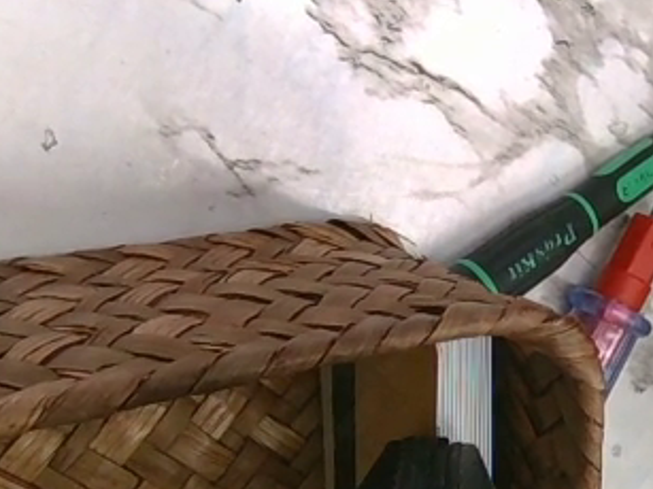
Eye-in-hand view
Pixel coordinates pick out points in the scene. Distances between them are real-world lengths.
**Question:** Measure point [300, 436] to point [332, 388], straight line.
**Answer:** ~17 millimeters

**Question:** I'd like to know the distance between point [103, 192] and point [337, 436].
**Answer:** ~72 millimeters

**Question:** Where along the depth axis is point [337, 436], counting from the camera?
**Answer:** ~191 millimeters

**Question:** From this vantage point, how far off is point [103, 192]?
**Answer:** ~179 millimeters

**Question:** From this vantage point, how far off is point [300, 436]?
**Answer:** ~200 millimeters

